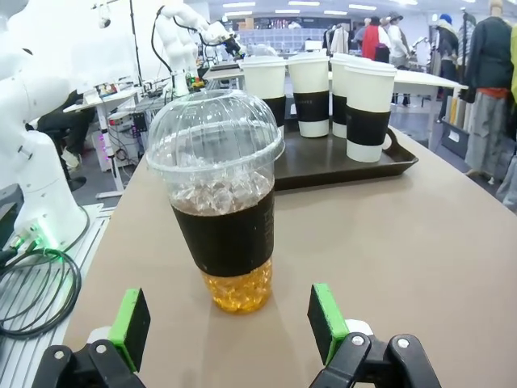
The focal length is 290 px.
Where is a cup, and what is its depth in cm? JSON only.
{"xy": [308, 66], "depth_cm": 51.1}
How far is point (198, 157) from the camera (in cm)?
15.8
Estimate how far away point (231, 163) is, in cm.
15.5
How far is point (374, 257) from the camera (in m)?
0.291
